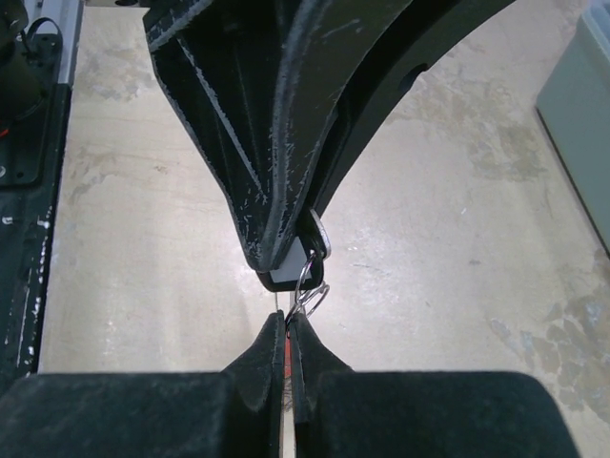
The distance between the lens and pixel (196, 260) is 35.6 cm.
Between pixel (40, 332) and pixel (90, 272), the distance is 5.9 cm.
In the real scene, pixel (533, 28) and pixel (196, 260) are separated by 52.0 cm, point to point.
